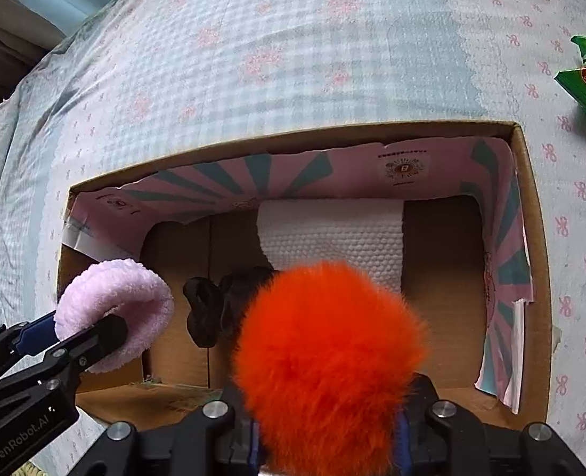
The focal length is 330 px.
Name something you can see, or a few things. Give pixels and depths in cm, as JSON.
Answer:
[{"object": "white paper towel", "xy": [331, 236], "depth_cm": 20.3}, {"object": "box", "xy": [534, 242], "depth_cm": 11.2}, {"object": "orange furry pom-pom", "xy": [328, 375], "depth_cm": 7.3}, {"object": "blue-and-pink checked bedspread", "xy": [326, 61], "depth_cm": 27.0}]

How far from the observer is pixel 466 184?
18.3 centimetres

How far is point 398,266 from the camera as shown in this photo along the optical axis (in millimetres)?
198

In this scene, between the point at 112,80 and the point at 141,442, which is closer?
the point at 141,442

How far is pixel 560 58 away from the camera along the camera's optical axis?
0.627 ft

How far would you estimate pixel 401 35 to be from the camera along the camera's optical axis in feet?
0.81

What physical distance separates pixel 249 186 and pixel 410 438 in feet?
0.59

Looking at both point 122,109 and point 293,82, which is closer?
point 293,82

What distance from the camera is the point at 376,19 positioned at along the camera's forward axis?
0.26 metres

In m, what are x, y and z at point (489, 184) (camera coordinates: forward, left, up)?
(0.165, -0.114, 0.034)

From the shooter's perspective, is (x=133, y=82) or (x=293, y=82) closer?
(x=293, y=82)

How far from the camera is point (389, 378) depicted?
0.07 metres

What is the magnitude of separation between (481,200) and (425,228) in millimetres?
44

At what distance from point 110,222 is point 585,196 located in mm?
388

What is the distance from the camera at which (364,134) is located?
149 mm

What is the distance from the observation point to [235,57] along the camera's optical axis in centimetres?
30.9

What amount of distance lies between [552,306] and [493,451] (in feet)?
0.59

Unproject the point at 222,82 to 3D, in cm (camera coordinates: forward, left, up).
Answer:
(30.8, 7.6, 16.2)
